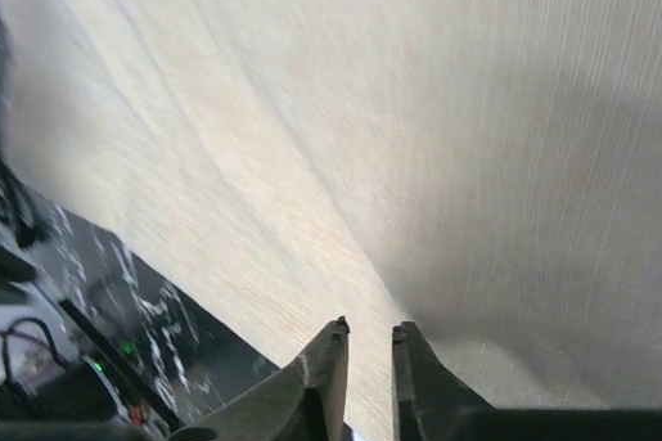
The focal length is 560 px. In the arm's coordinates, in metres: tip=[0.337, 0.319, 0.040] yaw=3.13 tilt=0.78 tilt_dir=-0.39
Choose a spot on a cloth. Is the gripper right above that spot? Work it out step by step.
Cloth: pixel (577, 157)
Going straight down, the gripper lands at: (422, 292)
Gap right in the image: about 0.039 m
Gap up in the image: about 0.053 m
Image right, in the arm's axes = (cos(yaw), sin(yaw)) = (cos(3.13), sin(3.13)) = (-1.000, 0.012)
Image up, in the arm's axes = (-sin(yaw), cos(yaw)) = (-0.012, -1.000)
Move = gap right * image right + gap up * image up = 0.039 * (-1.000, 0.012) + 0.053 * (-0.012, -1.000) = (-0.040, -0.053) m
New position = tip + move = (0.337, 0.319) + (-0.040, -0.053) = (0.297, 0.266) m
Length of the move = sqrt((-0.040)^2 + (-0.053)^2) = 0.066 m
Lined up (within 0.02 m)? 0.066 >= 0.02, so no
